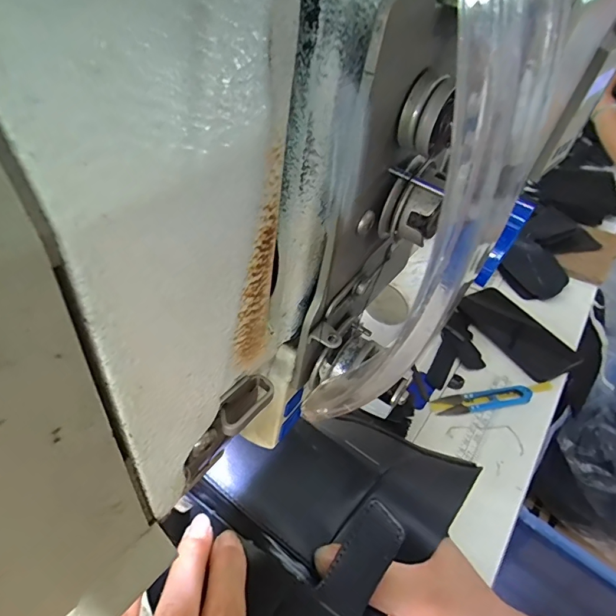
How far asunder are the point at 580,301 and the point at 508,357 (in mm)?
179

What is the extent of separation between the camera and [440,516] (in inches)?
10.52

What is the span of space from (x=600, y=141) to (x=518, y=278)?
1.905ft

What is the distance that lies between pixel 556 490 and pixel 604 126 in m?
0.78

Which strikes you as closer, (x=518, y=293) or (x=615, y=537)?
(x=518, y=293)

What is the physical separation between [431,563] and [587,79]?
1.191 feet

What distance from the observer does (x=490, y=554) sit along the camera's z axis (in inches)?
15.26

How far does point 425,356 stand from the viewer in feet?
1.77

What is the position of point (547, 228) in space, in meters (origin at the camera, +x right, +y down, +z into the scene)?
(0.379, -0.126, 0.698)

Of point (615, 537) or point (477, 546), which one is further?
point (615, 537)

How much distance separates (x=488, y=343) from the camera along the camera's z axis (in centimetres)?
57.5

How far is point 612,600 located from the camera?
0.54m

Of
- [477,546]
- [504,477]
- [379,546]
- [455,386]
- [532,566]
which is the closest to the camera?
[379,546]

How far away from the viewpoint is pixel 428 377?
0.53 meters

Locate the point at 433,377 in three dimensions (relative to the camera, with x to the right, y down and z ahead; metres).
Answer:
(0.151, 0.083, 0.528)

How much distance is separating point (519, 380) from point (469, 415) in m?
0.09

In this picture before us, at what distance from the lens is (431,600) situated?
0.21m

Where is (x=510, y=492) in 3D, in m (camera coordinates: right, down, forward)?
(0.199, 0.181, 0.433)

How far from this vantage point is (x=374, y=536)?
0.20m

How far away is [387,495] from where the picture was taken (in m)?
0.26

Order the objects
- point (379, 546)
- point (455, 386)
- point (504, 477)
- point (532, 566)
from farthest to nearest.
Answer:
point (532, 566)
point (455, 386)
point (504, 477)
point (379, 546)

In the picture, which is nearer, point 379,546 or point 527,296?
point 379,546

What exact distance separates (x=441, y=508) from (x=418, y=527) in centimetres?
3.3
